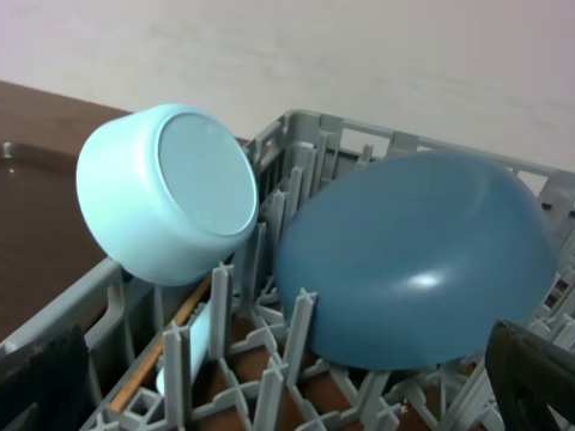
jaw tip to the dark brown serving tray located at (x=2, y=247) distance: 36 cm.
